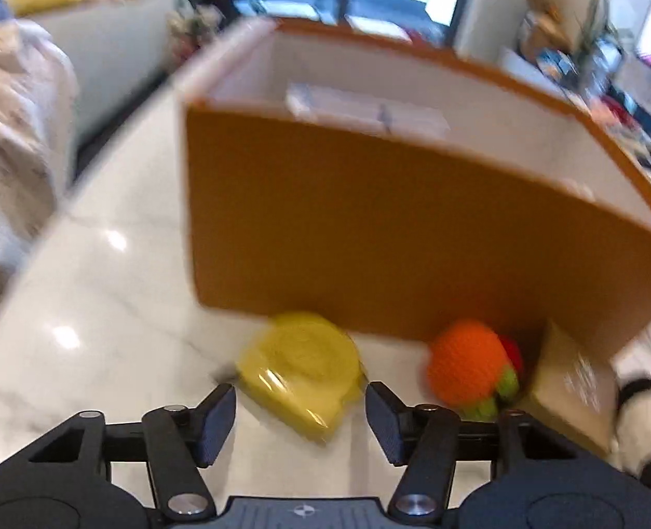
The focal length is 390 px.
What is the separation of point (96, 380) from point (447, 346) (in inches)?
7.03

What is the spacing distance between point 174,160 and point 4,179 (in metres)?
0.469

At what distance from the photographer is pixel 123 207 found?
0.850 feet

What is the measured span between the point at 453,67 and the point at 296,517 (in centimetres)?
34.6

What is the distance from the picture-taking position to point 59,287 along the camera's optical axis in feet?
0.658

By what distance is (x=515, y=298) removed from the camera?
18.8cm

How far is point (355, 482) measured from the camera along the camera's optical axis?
159 millimetres

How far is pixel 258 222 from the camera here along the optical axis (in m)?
0.165

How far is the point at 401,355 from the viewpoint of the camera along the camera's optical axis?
0.211 metres

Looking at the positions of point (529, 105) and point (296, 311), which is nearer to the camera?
point (296, 311)

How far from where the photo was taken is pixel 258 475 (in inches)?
6.03

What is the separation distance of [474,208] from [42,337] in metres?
0.231

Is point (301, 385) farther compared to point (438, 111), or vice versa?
point (438, 111)

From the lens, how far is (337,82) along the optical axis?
314 millimetres

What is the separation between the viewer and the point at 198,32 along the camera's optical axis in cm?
120.3

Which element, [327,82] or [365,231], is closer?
[365,231]

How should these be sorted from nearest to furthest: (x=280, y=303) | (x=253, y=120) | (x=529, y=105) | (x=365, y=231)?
(x=253, y=120) < (x=365, y=231) < (x=280, y=303) < (x=529, y=105)

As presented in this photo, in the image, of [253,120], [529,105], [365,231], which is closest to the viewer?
[253,120]

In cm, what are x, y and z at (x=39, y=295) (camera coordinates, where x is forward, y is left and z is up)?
(19.3, 17.7, -1.5)

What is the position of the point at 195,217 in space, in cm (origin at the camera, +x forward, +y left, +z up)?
(16.4, 5.7, 2.1)

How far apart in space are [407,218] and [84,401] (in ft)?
0.577

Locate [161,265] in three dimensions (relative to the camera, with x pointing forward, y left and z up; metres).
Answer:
(0.227, 0.102, 0.001)

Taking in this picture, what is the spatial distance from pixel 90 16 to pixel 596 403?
129.3cm
